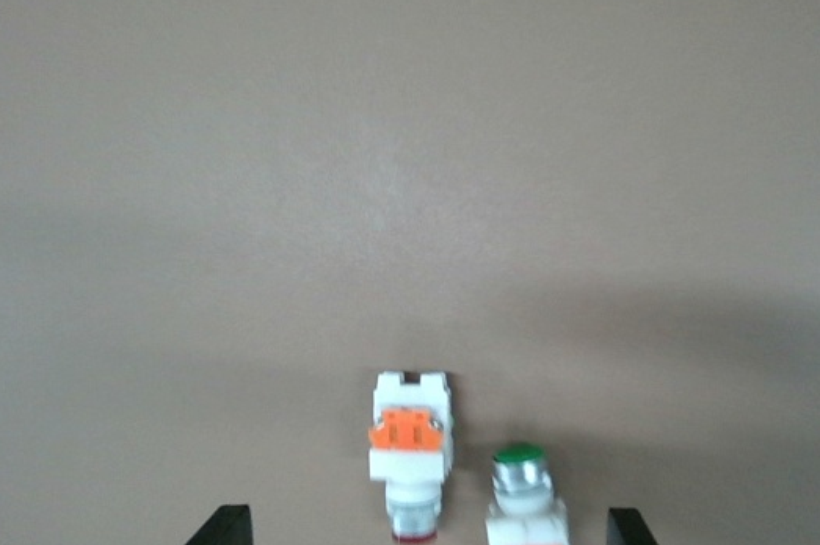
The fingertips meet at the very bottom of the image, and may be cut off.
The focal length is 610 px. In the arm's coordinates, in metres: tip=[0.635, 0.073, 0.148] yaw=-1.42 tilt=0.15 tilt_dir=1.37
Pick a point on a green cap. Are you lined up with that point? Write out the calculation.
Green cap: pixel (519, 453)
Going straight down, the gripper lands at: (488, 421)
Error right in the image ≈ 0.017 m
Error up in the image ≈ -0.014 m
Image right, in the arm's axes = (cos(yaw), sin(yaw)) = (cos(-1.42), sin(-1.42)) = (0.150, -0.989)
Image up, in the arm's axes = (-sin(yaw), cos(yaw)) = (0.989, 0.150)
Move = error right × image right + error up × image up = 0.017 × (0.150, -0.989) + (-0.014) × (0.989, 0.150) = (-0.011, -0.019) m
Goal = tip + move = (0.635, 0.073) + (-0.011, -0.019) = (0.624, 0.054) m
Length of the move = √((-0.011)² + (-0.019)²) = 0.022 m
Lined up (within 0.02 m)? 0.022 ≥ 0.02, so no
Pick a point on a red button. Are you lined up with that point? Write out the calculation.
Red button: pixel (411, 454)
Going straight down, the gripper lands at: (488, 421)
Error right in the image ≈ -0.034 m
Error up in the image ≈ -0.011 m
Image right, in the arm's axes = (cos(yaw), sin(yaw)) = (cos(-1.42), sin(-1.42)) = (0.150, -0.989)
Image up, in the arm's axes = (-sin(yaw), cos(yaw)) = (0.989, 0.150)
Move = error right × image right + error up × image up = -0.034 × (0.150, -0.989) + (-0.011) × (0.989, 0.150) = (-0.016, 0.032) m
Goal = tip + move = (0.635, 0.073) + (-0.016, 0.032) = (0.619, 0.105) m
Length of the move = √((-0.016)² + 0.032²) = 0.036 m
Lined up (within 0.02 m)? 0.036 ≥ 0.02, so no
